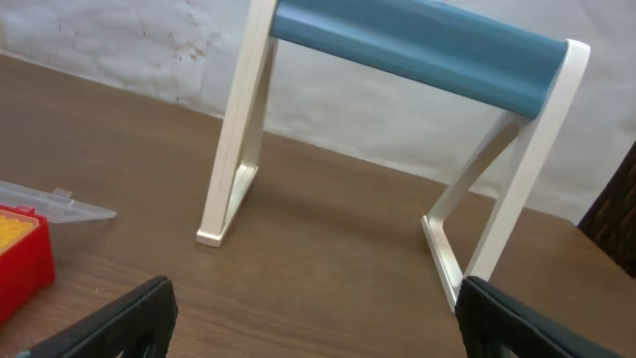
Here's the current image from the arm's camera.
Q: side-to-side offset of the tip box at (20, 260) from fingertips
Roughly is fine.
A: To line the gripper up with the tip box, it needs to move 0.20 metres left.
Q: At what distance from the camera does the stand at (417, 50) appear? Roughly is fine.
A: The stand appears at a camera distance of 0.29 metres.
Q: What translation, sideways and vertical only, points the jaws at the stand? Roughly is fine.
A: The horizontal and vertical correction to target the stand is 0.09 metres right and 0.04 metres up.
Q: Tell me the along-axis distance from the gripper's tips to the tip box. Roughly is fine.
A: The approach-axis offset between the TCP and the tip box is 0.10 metres.
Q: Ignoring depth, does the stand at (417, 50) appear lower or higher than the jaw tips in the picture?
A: In the picture, the stand at (417, 50) appears higher than the jaw tips.
